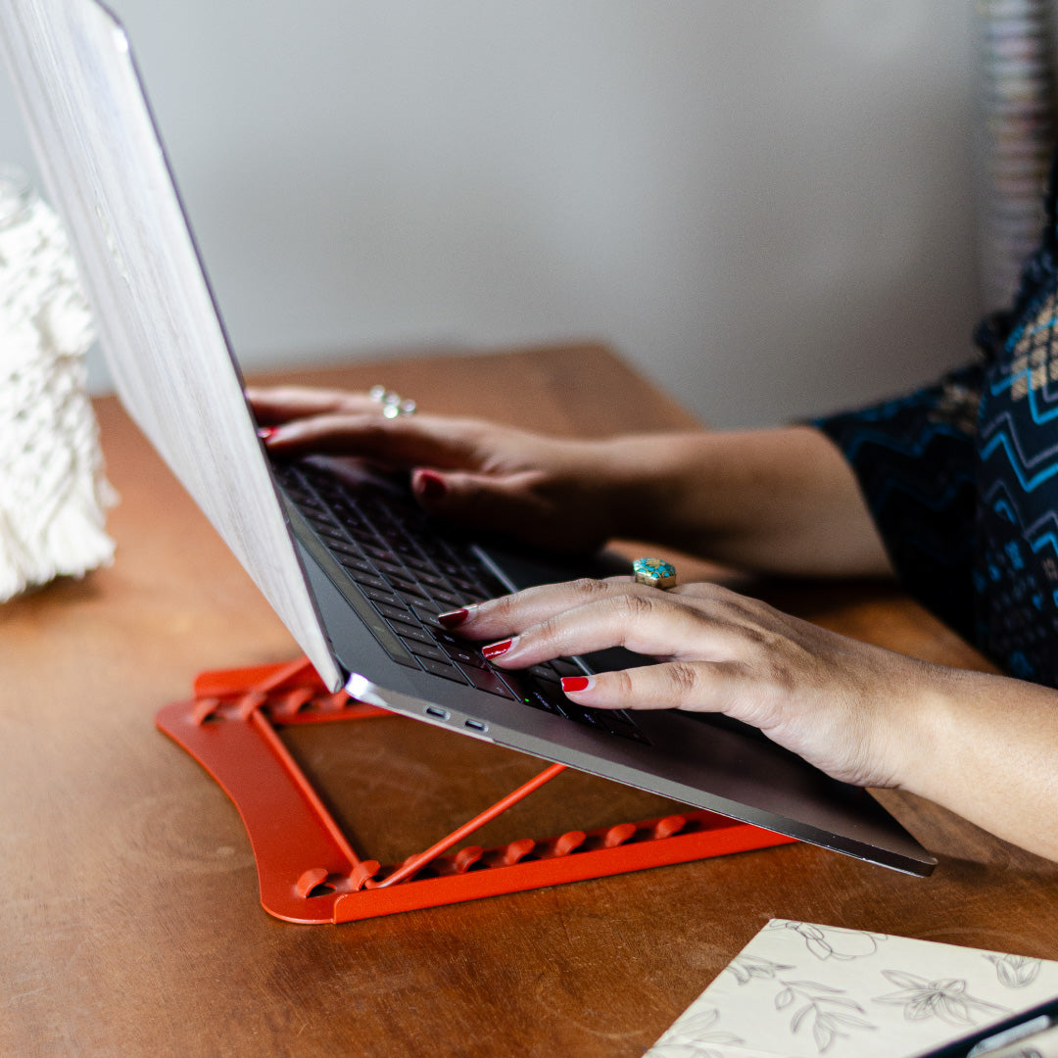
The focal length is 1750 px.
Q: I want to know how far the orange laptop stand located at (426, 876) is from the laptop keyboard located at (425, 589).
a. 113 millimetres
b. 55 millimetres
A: a
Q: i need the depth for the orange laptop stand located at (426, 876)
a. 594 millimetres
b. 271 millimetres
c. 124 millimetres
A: a
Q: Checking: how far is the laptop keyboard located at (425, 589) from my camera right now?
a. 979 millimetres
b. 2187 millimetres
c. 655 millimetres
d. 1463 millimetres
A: c
